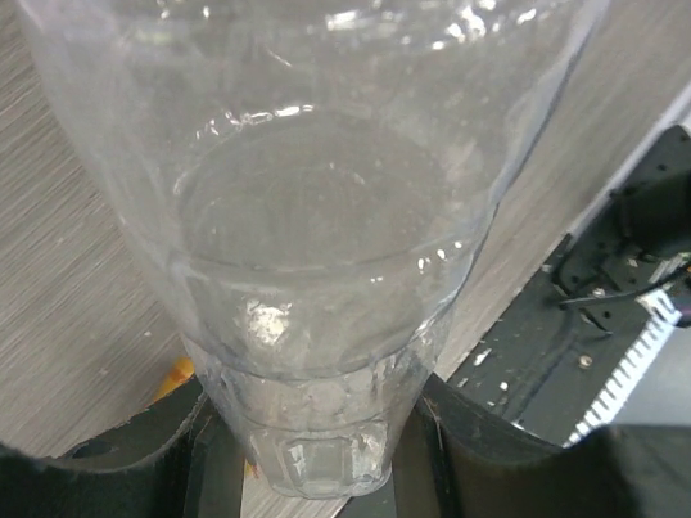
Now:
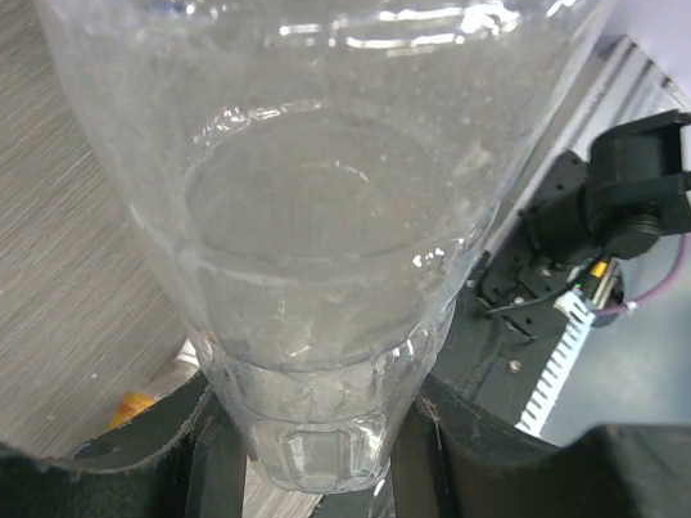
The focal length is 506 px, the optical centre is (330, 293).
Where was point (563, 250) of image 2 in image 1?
[658, 240]
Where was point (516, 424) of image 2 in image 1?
[579, 423]
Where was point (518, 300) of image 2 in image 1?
[597, 291]
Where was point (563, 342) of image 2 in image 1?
[641, 340]
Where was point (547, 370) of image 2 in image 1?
[620, 369]
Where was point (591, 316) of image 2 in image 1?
[677, 315]
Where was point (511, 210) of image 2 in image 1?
[601, 190]
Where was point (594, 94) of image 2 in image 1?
out of view
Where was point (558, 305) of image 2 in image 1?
[640, 299]
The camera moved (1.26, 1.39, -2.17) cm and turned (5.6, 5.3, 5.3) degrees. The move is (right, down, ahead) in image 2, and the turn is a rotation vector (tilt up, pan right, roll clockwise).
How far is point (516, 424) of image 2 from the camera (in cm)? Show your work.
Same point in image 1: (579, 423)
Lens distortion: small
Without the rotation = (579, 423) rotated by (-5.6, -5.3, -5.3) degrees = (542, 449)
Parallax in x = 542 - 516 = 26 px
Pixels from centre = 542 - 330 = 212 px
Depth = (focal length · move right - pixels from centre · move ahead) / parallax = (506 · 1.26 - 212 · (-2.17)) / 26 = (637.56 - (-460.04)) / 26 = 1097.6 / 26 = 42.2 cm
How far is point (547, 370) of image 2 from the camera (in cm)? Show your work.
Same point in image 1: (620, 369)
Lens distortion: small
Without the rotation = (620, 369) rotated by (-5.6, -5.3, -5.3) degrees = (573, 391)
Parallax in x = 573 - 547 = 26 px
Pixels from centre = 573 - 330 = 243 px
Depth = (focal length · move right - pixels from centre · move ahead) / parallax = (506 · 1.26 - 243 · (-2.17)) / 26 = (637.56 - (-527.31)) / 26 = 1164.87 / 26 = 44.8 cm
